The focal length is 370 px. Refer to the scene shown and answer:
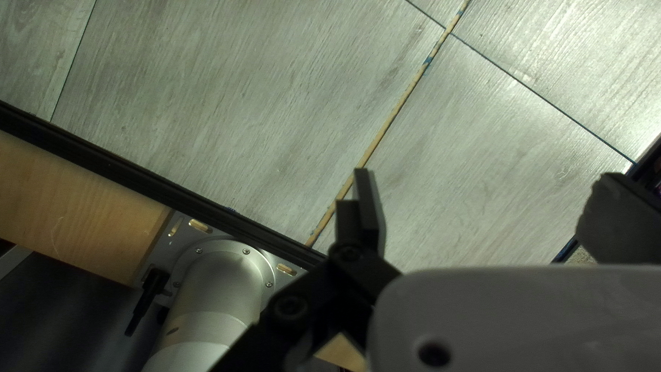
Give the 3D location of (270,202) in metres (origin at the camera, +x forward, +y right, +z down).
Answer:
(0.439, -0.068, 0.019)

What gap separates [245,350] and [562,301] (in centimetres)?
6.9

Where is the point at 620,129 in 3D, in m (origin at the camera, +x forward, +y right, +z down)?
(0.445, 0.352, -0.068)

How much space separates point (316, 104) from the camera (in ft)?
1.322

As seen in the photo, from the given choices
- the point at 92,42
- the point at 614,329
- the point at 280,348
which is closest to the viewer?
the point at 614,329

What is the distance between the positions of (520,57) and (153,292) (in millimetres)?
502

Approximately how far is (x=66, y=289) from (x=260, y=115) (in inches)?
21.16

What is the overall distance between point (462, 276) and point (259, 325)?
5.1 cm

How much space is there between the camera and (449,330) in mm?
69

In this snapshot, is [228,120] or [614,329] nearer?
[614,329]

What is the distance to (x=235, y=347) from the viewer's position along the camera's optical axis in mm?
88

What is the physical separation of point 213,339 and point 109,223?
0.704ft

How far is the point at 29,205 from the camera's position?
415 millimetres

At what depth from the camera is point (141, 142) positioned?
1.310 ft

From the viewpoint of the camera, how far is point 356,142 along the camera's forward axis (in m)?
0.422

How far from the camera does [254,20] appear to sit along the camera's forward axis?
1.202 ft

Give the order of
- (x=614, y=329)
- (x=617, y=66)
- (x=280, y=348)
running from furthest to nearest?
(x=617, y=66), (x=280, y=348), (x=614, y=329)

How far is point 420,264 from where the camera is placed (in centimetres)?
49.0

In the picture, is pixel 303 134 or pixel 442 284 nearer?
pixel 442 284

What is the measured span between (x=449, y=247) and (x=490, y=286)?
43.1 cm

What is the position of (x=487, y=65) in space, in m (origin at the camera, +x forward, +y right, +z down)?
(0.404, 0.173, -0.131)

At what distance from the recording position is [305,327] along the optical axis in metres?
0.092

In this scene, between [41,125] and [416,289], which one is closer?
[416,289]
